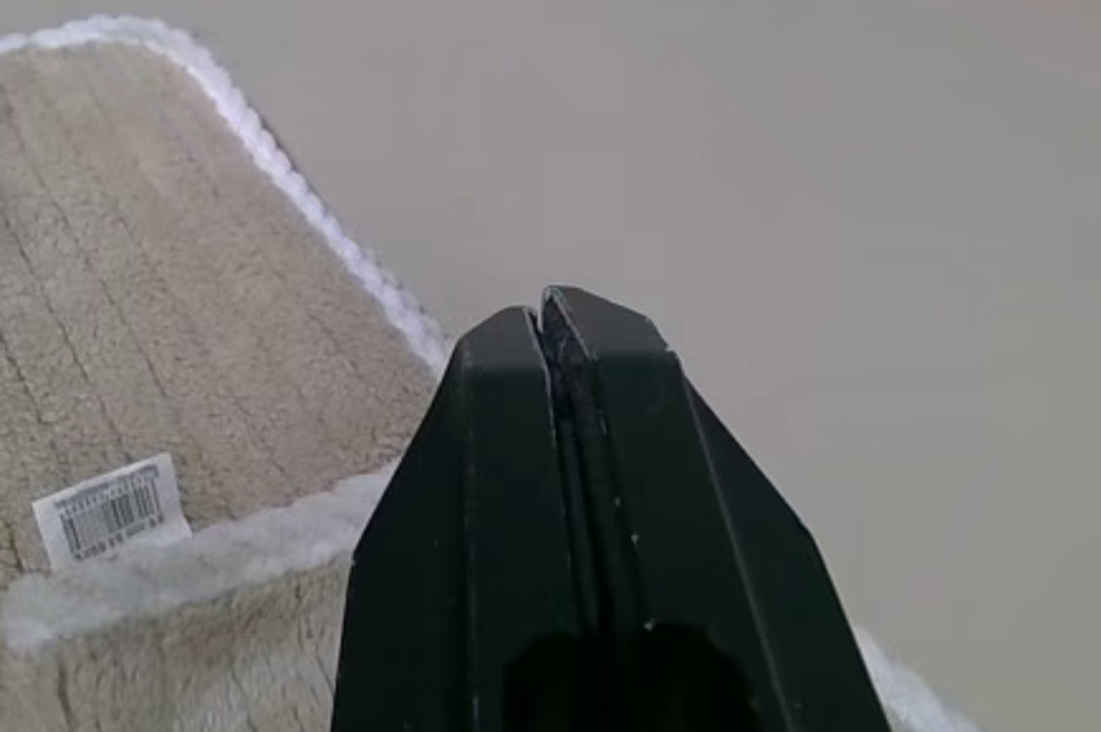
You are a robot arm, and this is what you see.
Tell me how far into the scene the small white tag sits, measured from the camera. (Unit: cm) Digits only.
17.7

